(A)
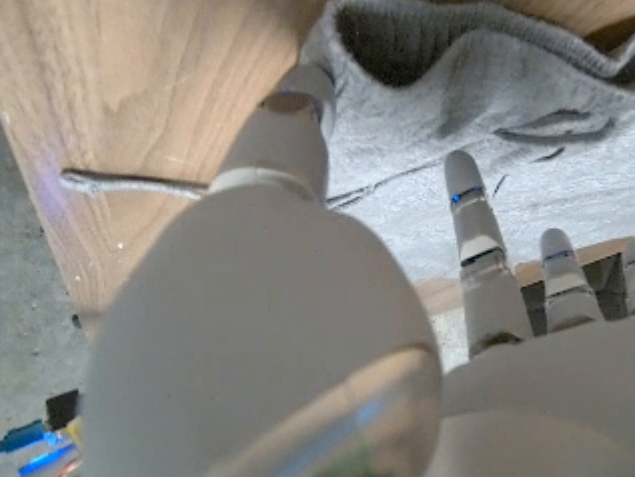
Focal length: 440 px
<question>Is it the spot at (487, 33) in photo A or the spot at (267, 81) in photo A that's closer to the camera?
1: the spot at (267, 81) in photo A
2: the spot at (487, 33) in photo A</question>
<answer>2</answer>
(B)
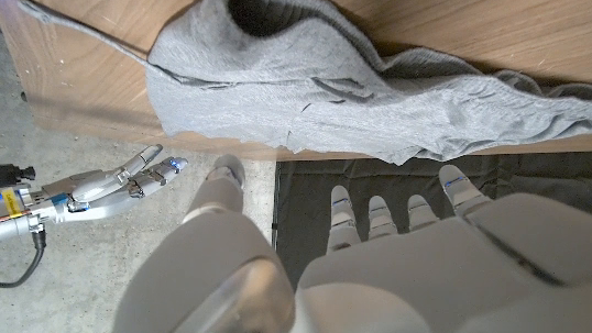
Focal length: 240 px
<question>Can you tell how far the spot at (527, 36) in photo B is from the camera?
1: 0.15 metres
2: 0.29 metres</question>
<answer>1</answer>
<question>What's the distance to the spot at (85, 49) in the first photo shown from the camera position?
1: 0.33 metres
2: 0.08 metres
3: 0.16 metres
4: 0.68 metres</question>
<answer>3</answer>
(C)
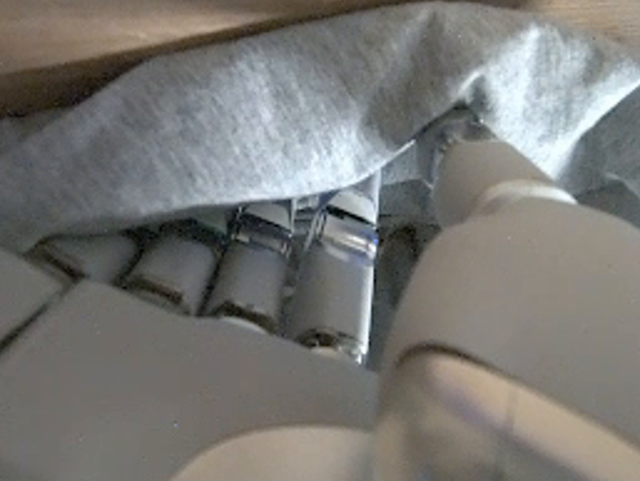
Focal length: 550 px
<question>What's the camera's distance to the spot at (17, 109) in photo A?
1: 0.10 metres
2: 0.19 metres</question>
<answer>2</answer>
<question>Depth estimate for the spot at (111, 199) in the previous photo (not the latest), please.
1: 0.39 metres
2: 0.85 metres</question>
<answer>1</answer>
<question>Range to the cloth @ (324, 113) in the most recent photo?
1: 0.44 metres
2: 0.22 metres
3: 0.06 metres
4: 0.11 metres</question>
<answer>4</answer>
